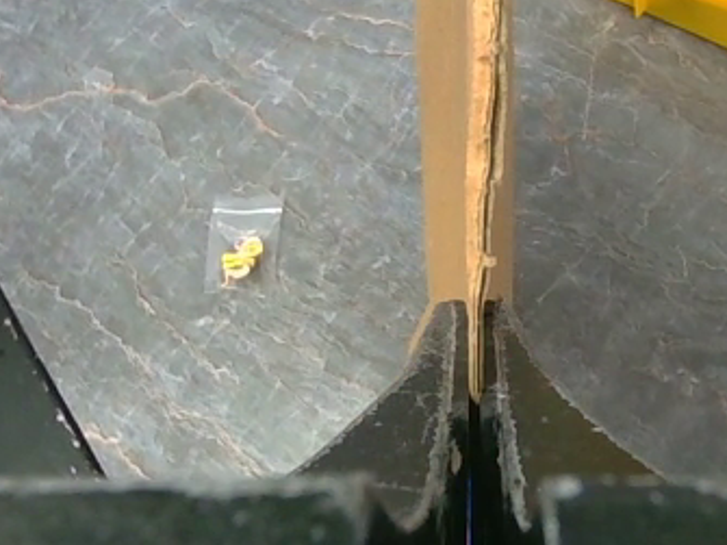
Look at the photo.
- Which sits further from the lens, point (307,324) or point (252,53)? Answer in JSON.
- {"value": "point (252,53)"}
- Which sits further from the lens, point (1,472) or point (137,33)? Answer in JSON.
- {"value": "point (137,33)"}
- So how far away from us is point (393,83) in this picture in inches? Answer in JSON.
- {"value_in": 20.0}
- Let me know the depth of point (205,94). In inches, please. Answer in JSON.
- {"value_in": 21.7}
